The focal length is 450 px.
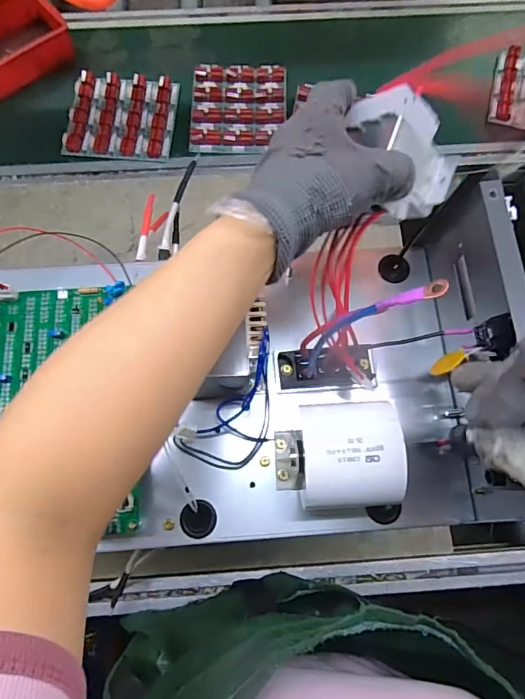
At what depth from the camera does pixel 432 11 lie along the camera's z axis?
86.4cm

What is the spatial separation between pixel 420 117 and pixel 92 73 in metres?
0.730

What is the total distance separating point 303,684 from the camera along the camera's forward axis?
22.1cm

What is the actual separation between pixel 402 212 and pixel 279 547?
0.465 meters

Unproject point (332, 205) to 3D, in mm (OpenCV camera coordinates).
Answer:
(39, -81, 254)

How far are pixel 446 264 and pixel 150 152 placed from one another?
560 millimetres

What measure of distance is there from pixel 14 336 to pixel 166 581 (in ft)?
1.292

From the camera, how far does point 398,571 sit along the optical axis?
60.3 centimetres

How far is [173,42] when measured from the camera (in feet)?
2.768

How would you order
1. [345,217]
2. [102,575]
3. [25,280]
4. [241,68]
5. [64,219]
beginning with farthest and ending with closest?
[241,68] > [64,219] > [102,575] > [25,280] > [345,217]

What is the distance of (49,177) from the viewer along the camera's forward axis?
2.528 feet

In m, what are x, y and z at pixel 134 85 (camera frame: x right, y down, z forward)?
(-0.226, -0.467, 0.800)

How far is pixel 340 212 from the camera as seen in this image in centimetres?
25.9

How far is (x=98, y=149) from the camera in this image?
2.514 feet

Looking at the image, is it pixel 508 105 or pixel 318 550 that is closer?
pixel 318 550

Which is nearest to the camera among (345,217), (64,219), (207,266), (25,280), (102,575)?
(207,266)

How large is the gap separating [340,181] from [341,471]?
0.190m

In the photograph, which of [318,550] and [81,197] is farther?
[81,197]

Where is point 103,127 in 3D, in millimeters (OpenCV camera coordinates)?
(-271, -378, 772)

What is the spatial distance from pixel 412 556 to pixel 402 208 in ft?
1.598

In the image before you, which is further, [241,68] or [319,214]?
[241,68]

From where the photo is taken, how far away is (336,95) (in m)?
0.295

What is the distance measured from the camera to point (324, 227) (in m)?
0.264
